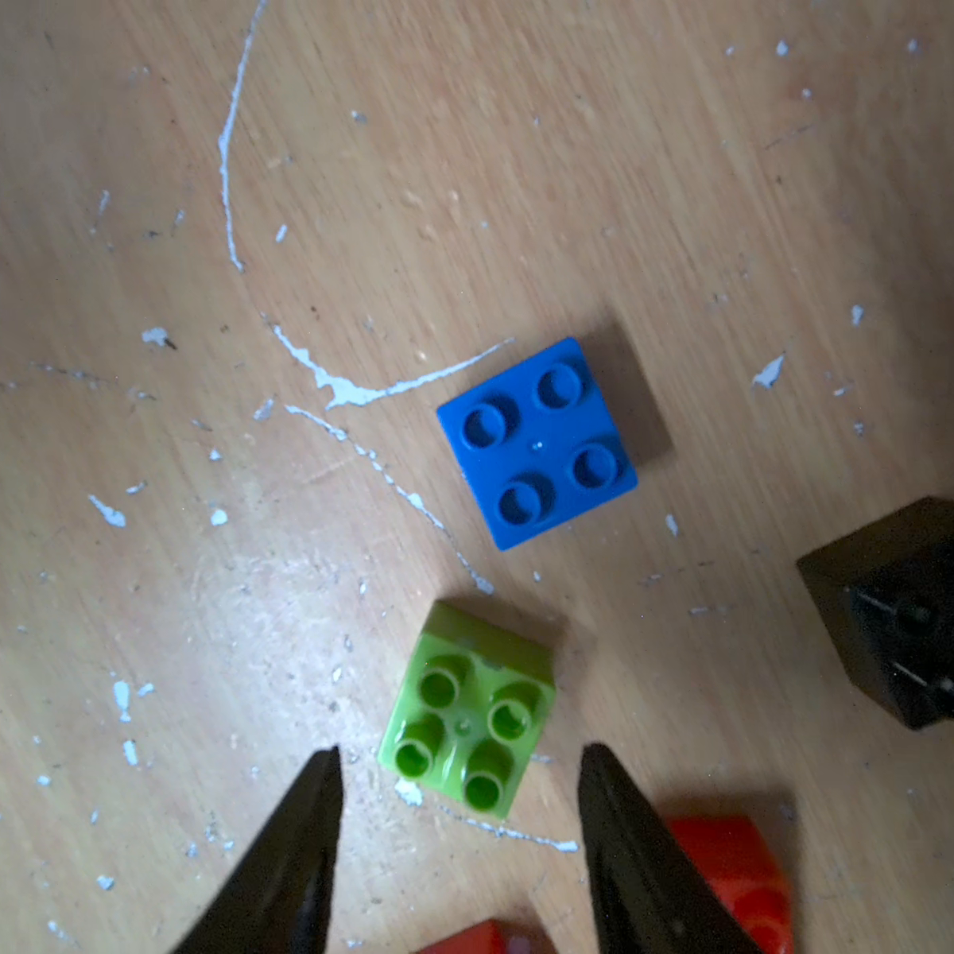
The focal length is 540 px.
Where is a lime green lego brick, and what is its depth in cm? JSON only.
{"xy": [475, 693], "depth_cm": 11.6}
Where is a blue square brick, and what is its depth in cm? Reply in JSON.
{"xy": [534, 439], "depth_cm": 10.8}
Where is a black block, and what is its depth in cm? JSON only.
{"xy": [926, 594], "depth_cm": 10.3}
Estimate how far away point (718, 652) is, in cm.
12.6
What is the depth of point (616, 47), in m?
0.116
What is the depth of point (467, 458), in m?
0.110
